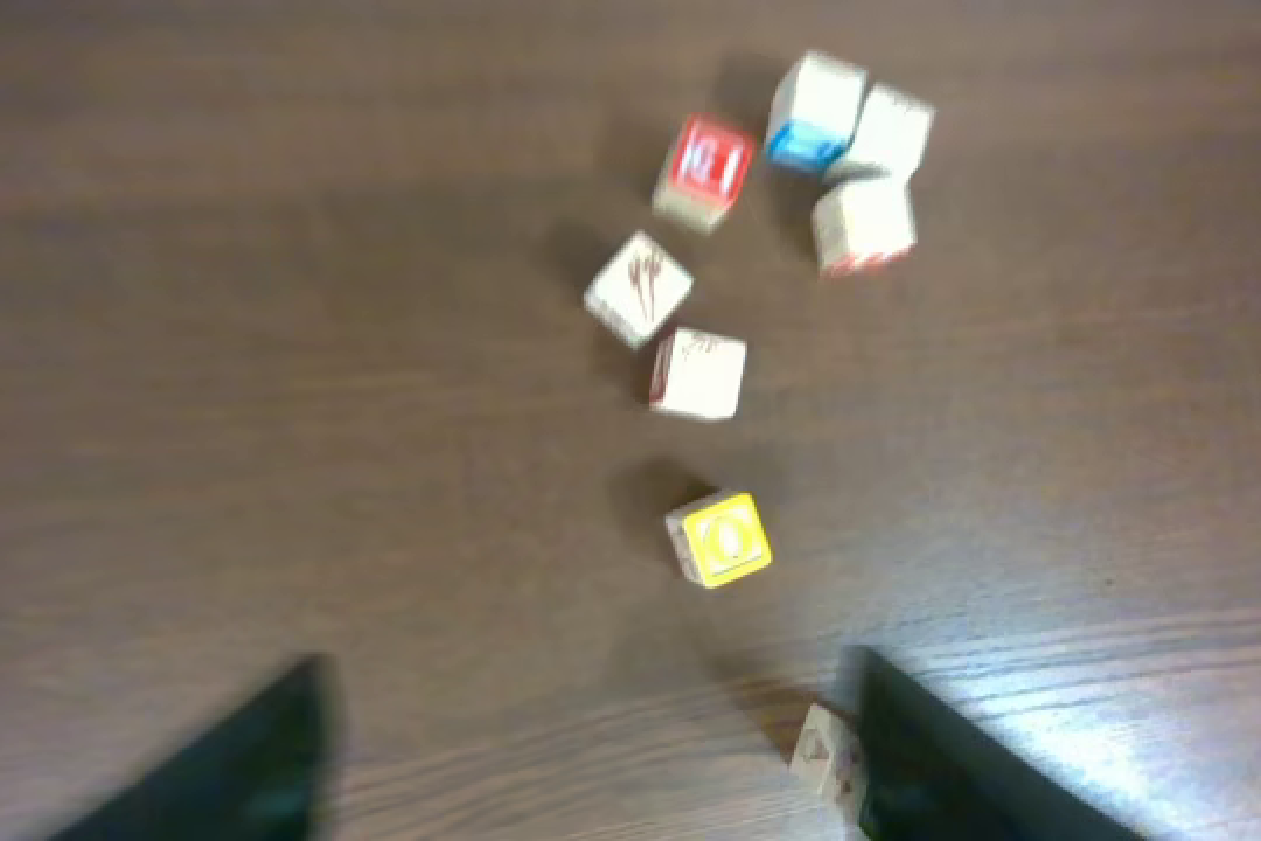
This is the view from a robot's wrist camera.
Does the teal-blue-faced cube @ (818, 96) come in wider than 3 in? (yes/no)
No.
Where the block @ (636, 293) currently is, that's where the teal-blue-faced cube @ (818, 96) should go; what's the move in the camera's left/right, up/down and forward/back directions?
Left: 3.1 in; down: 3.5 in; back: 0.8 in.
